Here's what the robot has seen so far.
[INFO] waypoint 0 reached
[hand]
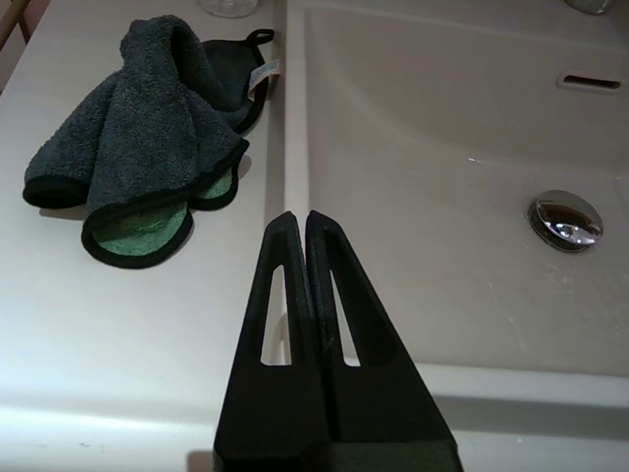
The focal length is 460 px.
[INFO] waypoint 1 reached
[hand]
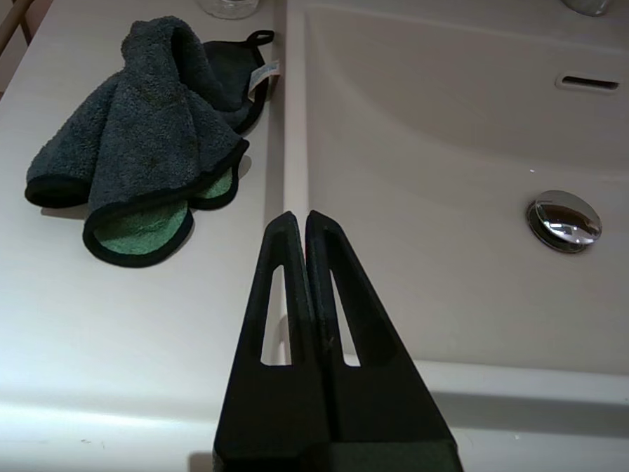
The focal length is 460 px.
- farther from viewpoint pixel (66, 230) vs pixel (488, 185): Pixel (488, 185).
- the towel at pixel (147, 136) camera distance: 29 cm.
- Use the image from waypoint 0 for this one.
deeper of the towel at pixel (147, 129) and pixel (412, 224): Pixel (412, 224).
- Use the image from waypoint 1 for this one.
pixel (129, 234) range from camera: 31 cm.
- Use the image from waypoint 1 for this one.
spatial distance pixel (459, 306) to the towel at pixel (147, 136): 27 cm.
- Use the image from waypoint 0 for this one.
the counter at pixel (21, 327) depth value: 26 cm.
